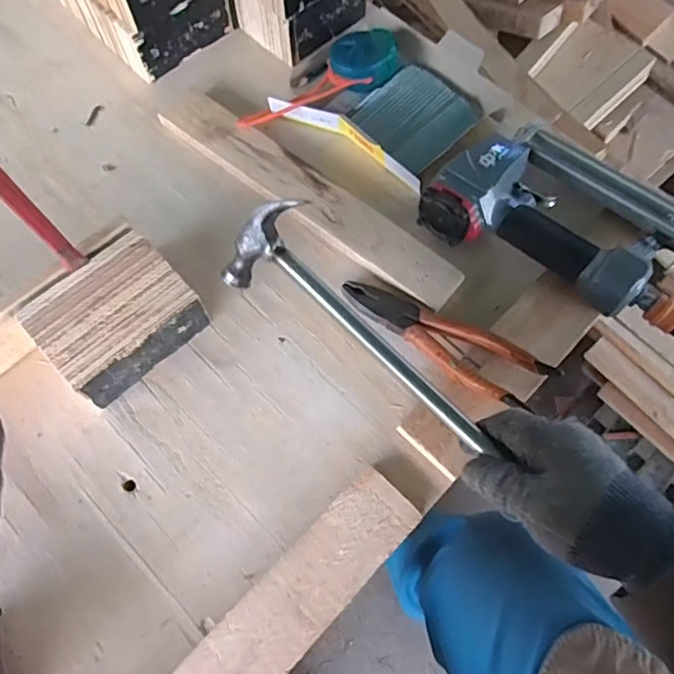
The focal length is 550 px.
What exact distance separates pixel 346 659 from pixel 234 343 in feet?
2.18

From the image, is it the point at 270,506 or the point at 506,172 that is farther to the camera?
the point at 506,172

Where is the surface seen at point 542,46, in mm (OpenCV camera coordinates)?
(335, -473, 904)

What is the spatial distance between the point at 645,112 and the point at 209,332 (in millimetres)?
1077

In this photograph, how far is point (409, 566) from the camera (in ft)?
2.49

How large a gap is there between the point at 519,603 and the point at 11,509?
1.429 feet

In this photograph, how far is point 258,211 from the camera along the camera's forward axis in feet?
1.44

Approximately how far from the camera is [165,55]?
59.9 cm

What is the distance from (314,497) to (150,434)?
5.75 inches

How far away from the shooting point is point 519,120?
22.54 inches

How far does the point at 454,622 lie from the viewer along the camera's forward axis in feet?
1.80

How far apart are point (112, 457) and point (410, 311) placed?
0.906ft

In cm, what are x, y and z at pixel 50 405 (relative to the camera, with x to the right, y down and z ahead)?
(-24.3, 5.8, 47.2)

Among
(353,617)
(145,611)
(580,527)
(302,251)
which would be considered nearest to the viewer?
(580,527)

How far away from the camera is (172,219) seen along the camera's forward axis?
1.798ft

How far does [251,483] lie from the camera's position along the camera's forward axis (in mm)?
446

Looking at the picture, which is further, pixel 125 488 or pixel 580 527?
pixel 125 488

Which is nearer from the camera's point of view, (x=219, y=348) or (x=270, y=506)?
(x=270, y=506)

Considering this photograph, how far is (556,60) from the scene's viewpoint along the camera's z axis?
0.96m

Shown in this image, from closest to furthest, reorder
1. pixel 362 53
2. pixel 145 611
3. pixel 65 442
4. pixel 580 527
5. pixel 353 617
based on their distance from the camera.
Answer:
pixel 580 527 < pixel 145 611 < pixel 65 442 < pixel 362 53 < pixel 353 617

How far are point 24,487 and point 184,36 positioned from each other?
1.585 feet

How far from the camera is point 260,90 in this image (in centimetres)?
60.1

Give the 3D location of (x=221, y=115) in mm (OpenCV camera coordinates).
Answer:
(-119, -229, 572)
